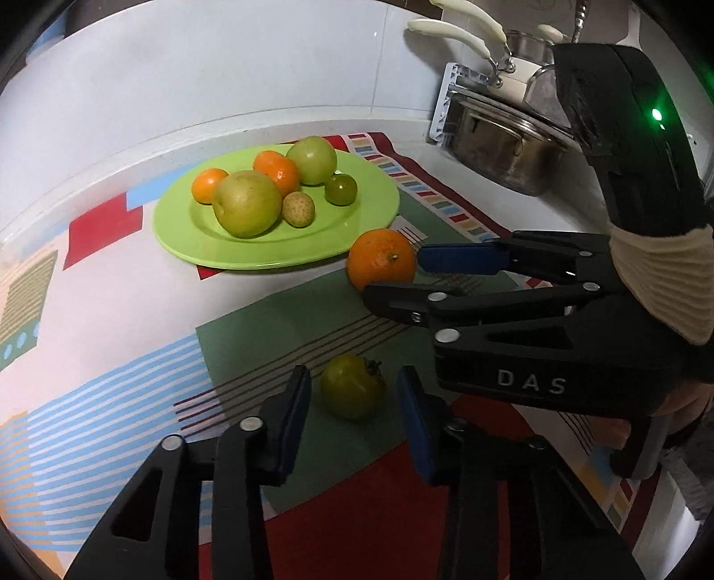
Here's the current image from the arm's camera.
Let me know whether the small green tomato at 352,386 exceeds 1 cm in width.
Yes.
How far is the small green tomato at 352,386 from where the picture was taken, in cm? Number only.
10.9
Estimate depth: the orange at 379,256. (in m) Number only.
0.147
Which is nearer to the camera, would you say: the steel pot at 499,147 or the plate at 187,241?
plate
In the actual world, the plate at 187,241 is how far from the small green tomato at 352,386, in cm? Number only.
15.2
